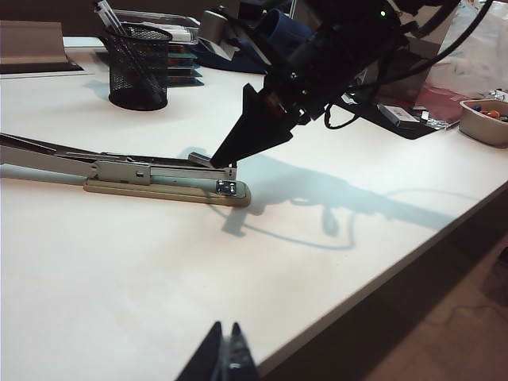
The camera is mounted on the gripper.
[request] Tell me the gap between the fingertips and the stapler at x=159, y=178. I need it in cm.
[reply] Approx. 28.7 centimeters.
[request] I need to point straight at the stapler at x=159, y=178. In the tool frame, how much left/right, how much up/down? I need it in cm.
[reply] Left: 9.5 centimeters, down: 8.5 centimeters.
